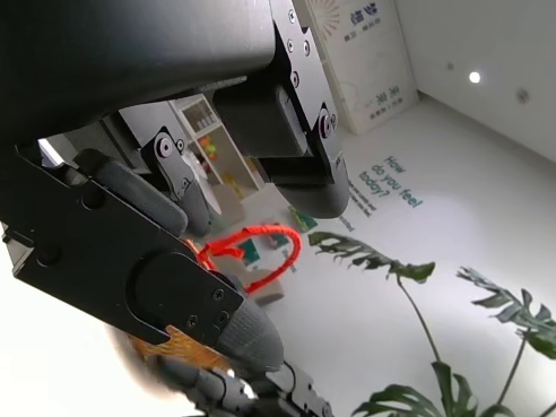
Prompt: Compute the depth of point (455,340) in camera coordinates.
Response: 103.5 in

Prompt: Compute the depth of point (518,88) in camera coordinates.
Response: 116.2 in

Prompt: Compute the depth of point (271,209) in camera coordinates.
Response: 160.1 in

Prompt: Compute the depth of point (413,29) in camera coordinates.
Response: 143.7 in

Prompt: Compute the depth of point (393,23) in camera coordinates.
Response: 148.6 in

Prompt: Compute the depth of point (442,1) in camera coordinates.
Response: 122.3 in

